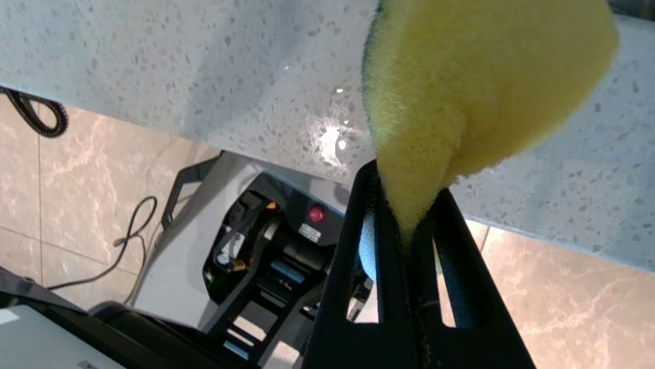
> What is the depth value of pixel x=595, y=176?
20.9 cm
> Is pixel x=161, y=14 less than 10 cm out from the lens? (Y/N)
N
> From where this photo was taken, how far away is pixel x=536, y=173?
21.6 cm
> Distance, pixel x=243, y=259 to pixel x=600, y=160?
92.3 cm
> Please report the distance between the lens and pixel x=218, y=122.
25.5 cm
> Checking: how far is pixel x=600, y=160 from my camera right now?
20.7 cm
